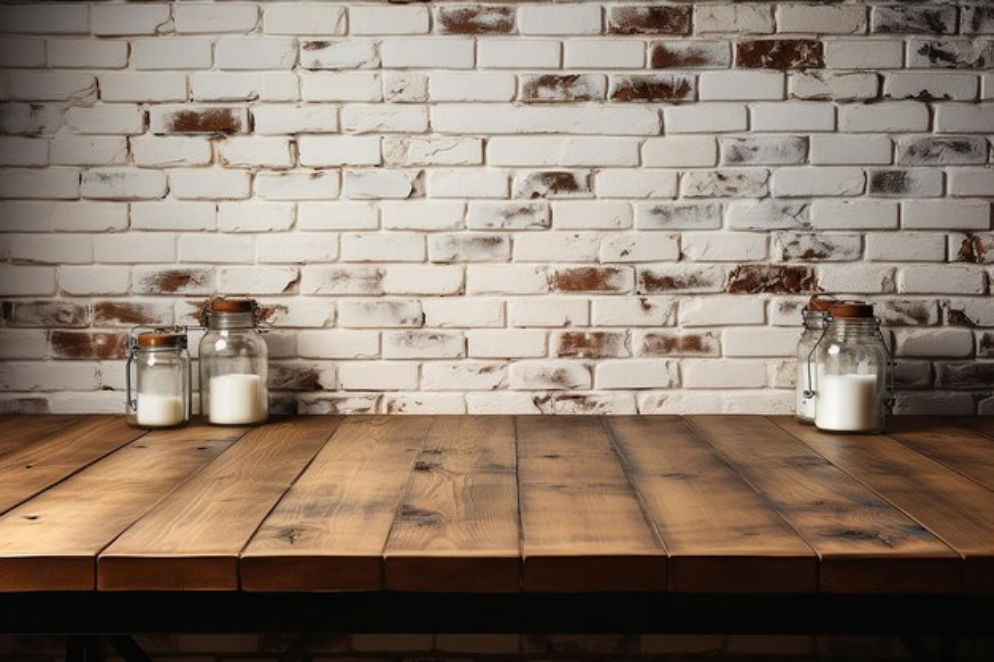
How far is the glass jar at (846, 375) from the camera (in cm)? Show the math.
Opposite edges: (851, 302), (851, 432)
Physical span ≈ 26.2 cm
Span in pixels = 432 - 302 = 130 px
Focal length ≈ 1060 px
Distance = focal length · physical span / span in pixels = 1060 · 26.2 / 130 = 213.6 cm
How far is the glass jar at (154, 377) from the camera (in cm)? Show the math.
Opposite edges: (158, 328), (157, 427)
Physical span ≈ 20.6 cm
Span in pixels = √((158 - 157)² + (427 - 328)²) = 99 px
Distance = focal length · physical span / span in pixels = 1060 · 20.6 / 99 = 220.6 cm
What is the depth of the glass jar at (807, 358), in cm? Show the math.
Opposite edges: (821, 295), (798, 418)
Physical span ≈ 26.6 cm
Span in pixels = √((821 - 798)² + (418 - 295)²) = 125 px
Distance = focal length · physical span / span in pixels = 1060 · 26.6 / 125 = 225.6 cm
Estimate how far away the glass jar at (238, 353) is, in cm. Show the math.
Opposite edges: (234, 296), (233, 425)
Physical span ≈ 27.1 cm
Span in pixels = √((234 - 233)² + (425 - 296)²) = 129 px
Distance = focal length · physical span / span in pixels = 1060 · 27.1 / 129 = 222.7 cm
